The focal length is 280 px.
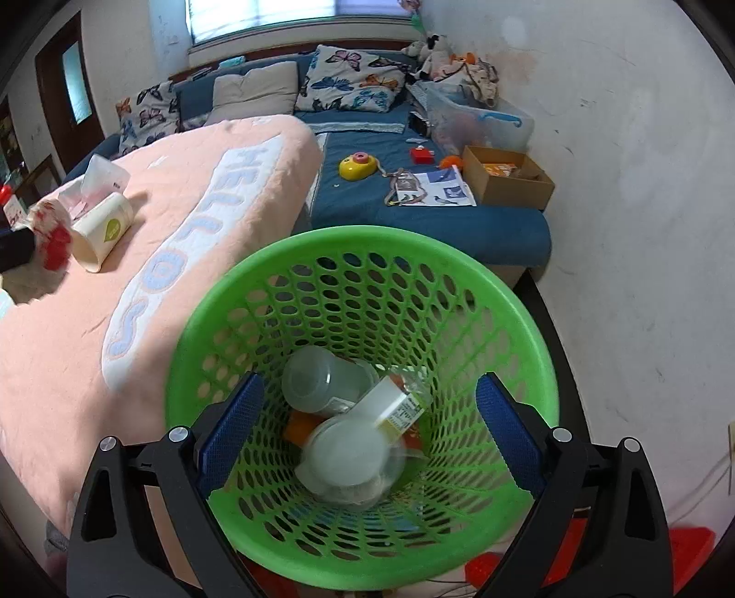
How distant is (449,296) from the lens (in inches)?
9.82

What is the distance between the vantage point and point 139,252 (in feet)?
0.75

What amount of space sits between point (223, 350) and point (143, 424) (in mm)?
90

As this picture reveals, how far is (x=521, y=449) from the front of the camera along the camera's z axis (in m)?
0.07

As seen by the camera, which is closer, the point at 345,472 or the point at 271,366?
the point at 345,472

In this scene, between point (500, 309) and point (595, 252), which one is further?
point (595, 252)

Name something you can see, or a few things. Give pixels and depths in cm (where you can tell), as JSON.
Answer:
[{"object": "cardboard box", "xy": [505, 180], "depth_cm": 70.6}, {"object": "paper ball", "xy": [50, 234]}, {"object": "basket", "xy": [367, 234], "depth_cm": 24.1}, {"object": "yogurt tub", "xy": [348, 455], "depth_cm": 24.1}, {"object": "clear bottle", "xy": [321, 376]}]

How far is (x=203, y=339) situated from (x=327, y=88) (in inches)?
66.39

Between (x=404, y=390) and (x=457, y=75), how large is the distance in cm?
138.7

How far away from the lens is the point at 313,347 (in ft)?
0.98

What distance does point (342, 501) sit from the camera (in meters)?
0.23

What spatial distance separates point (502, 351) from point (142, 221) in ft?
1.38

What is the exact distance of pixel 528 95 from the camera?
709mm

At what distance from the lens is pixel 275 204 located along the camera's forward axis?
299mm

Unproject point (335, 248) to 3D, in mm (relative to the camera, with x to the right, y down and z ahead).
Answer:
(-31, -42, 243)

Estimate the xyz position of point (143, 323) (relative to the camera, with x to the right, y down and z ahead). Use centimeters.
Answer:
(-18.9, 2.2, 17.9)

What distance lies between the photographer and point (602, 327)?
1.858 ft

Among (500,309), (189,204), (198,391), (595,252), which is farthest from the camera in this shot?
(595,252)
